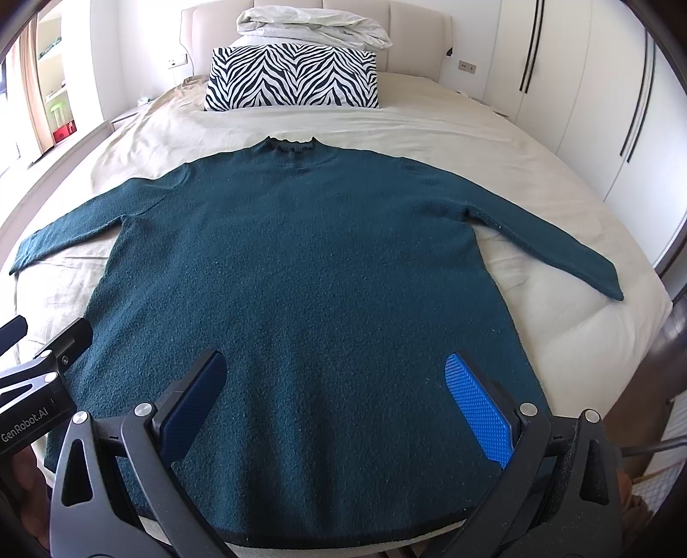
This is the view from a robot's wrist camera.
Any idea how far the bed at column 536, row 180 is from the dark green sweater at column 300, row 274 in millimetres?

611

Any idea how far point column 315, row 442 is from the zebra-print pillow at column 292, row 79 in millimetres?

910

Any idea how far point column 202, row 365 is from point column 161, row 97 in millimetres?

1489

Any idea how far point column 379, row 183 is from point column 292, row 211 in millimetres?

142

Any idea how far point column 474, row 375 is from point column 345, row 490 in millimetres?

134

Compared with the zebra-print pillow at column 292, row 79, is the dark green sweater at column 300, row 274 closer to the camera? Yes or no?

yes

Does the bed at column 536, row 180 or point column 292, row 211 sit farther from the camera?

bed at column 536, row 180

what depth is point column 202, row 365 at
In millimetres, please.

86

